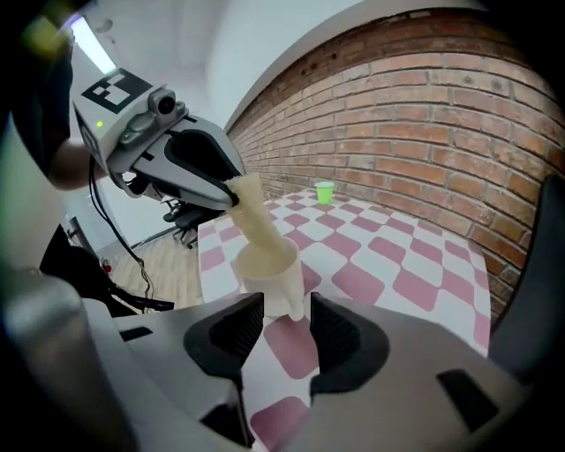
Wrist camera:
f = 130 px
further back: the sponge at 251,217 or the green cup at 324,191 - the green cup
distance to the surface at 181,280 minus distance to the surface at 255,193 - 1.133 meters
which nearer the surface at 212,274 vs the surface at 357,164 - the surface at 212,274
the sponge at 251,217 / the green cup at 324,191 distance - 0.451 meters
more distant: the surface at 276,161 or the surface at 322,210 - the surface at 276,161
